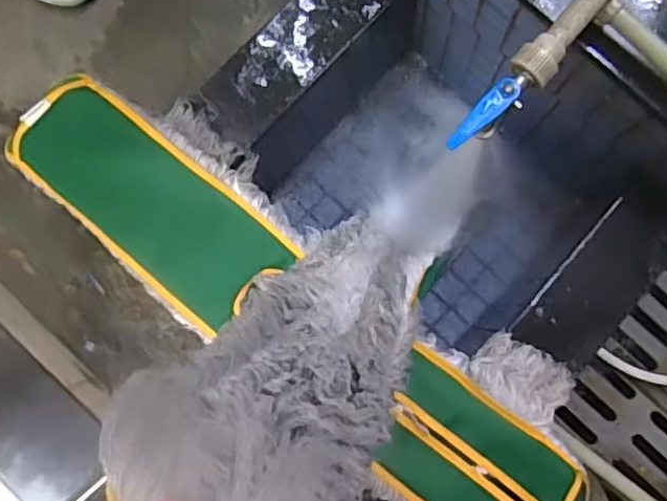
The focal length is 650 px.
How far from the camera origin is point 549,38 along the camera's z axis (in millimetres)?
587

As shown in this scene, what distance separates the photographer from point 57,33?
120.7 centimetres

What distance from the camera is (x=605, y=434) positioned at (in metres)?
1.154

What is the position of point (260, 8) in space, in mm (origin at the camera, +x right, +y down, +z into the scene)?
(-132, -443, 1174)

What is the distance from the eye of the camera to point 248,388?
1.756 ft

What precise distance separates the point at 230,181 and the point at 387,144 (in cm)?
38.7

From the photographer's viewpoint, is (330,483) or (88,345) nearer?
(330,483)

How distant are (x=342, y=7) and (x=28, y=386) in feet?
2.703

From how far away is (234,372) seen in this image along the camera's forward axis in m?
0.546

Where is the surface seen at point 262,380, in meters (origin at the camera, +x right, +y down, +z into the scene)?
(-0.056, 0.106, 0.548)

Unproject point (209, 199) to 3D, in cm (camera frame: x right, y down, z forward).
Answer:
(-16.9, -7.2, 91.9)

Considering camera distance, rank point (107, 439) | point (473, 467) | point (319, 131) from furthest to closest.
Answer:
point (319, 131), point (473, 467), point (107, 439)

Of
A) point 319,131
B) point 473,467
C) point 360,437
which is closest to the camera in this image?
point 360,437

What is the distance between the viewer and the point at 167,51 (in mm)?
1180

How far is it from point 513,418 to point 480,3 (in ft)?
1.748

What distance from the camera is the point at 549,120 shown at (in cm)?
95.1

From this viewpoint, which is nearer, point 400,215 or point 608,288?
point 608,288

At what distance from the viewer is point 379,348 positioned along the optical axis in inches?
25.38

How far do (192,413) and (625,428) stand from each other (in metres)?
0.927

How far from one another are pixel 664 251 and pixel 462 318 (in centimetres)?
40.3

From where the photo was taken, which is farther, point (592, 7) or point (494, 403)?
point (494, 403)

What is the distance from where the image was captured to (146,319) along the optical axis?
1.168 m

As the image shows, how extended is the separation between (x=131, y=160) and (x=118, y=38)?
1.318 ft
